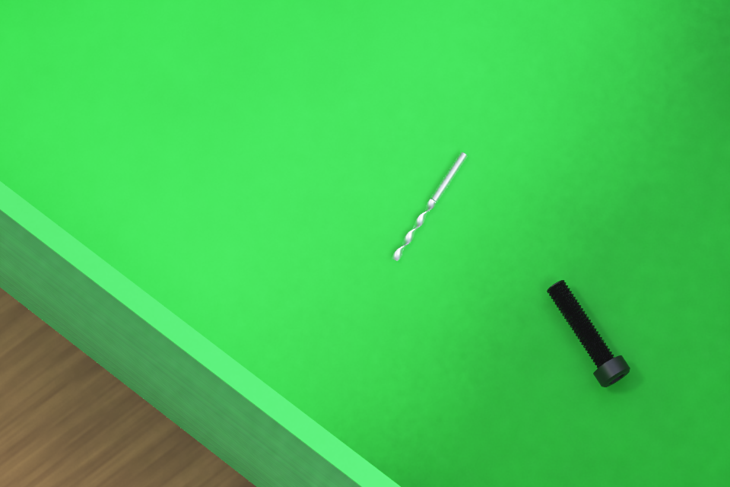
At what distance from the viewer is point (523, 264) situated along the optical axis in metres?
0.763

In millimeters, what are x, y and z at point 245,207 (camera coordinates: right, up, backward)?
(-45, 14, -774)

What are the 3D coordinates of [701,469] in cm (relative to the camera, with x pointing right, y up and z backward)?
(12.1, -8.1, -73.7)

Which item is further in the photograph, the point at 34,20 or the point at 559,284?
the point at 34,20

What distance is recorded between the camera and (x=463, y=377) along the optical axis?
0.751m

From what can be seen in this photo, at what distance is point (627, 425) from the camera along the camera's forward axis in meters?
0.743

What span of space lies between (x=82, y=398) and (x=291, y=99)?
139mm

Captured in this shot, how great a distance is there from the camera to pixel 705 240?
2.499 ft

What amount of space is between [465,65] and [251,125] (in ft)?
0.281

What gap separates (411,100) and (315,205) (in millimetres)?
55

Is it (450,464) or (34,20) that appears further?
(34,20)

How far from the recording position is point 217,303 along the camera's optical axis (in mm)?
764

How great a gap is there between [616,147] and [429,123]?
0.071 m

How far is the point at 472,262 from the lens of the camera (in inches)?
30.07

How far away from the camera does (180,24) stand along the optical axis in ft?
2.616

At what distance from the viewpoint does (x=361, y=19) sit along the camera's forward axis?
0.794 metres

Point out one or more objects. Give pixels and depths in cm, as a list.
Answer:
- bolt (588, 336): 74.4 cm

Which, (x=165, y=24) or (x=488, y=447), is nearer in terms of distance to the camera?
(x=488, y=447)
